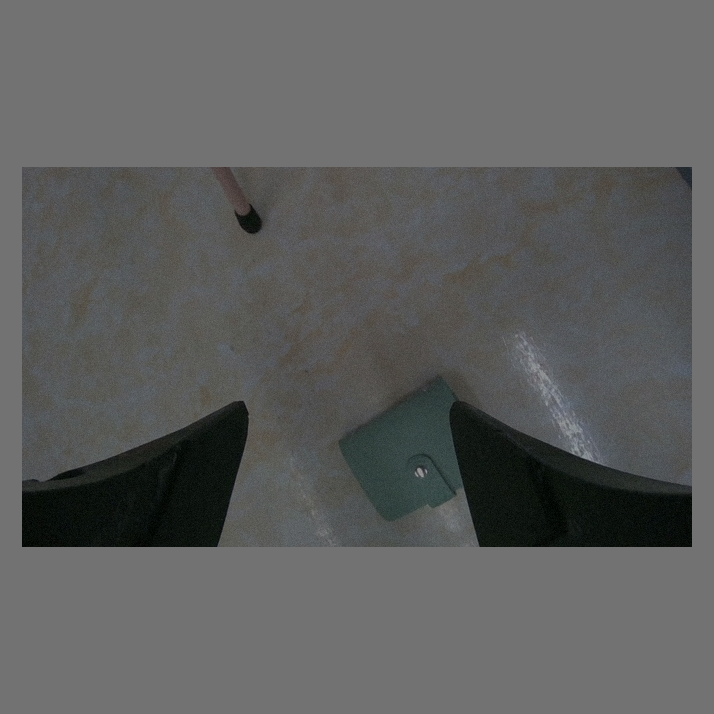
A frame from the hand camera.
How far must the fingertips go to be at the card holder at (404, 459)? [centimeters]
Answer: 14
